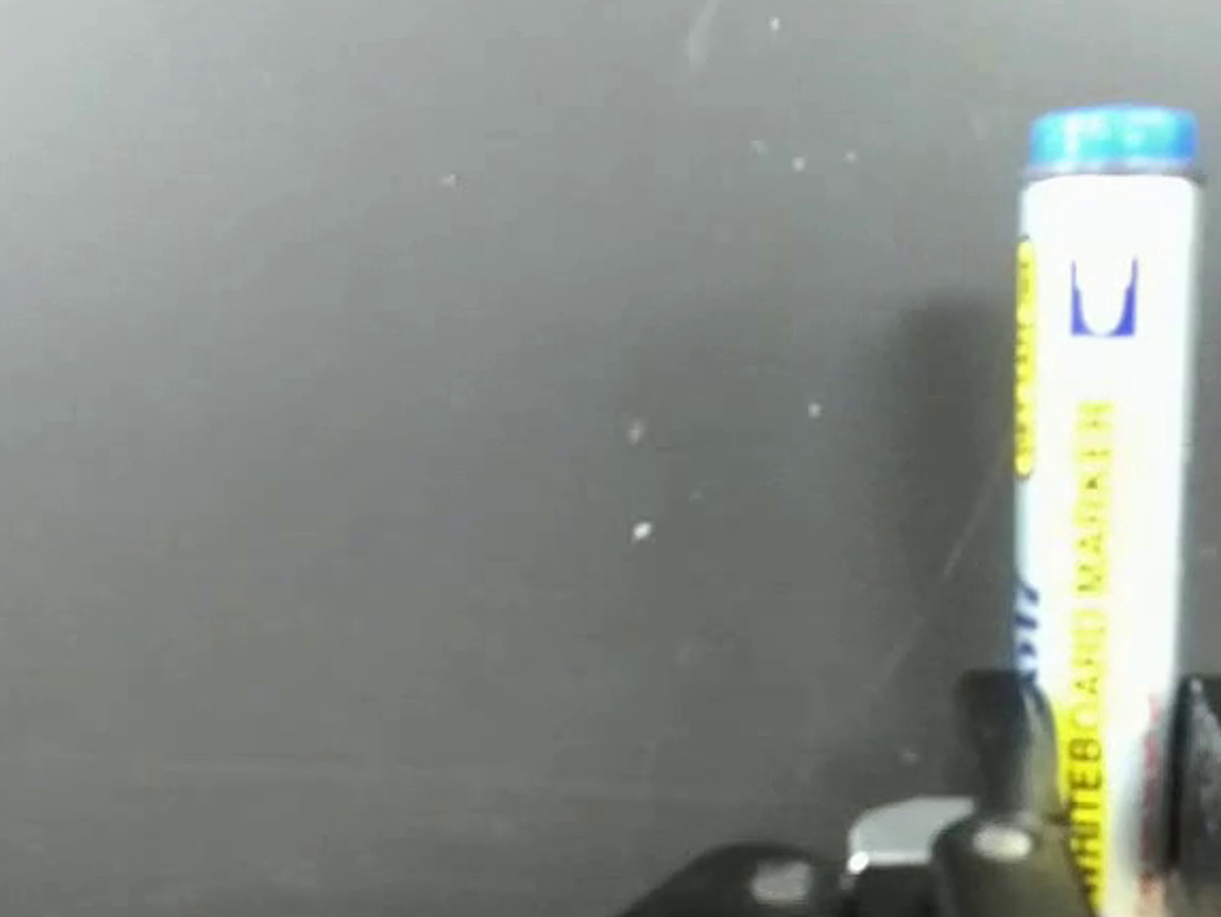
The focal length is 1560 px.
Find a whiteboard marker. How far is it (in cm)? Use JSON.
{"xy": [1105, 390], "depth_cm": 15.9}
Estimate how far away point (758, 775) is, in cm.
21.7
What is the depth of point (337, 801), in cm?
21.4
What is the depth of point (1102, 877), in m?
0.17
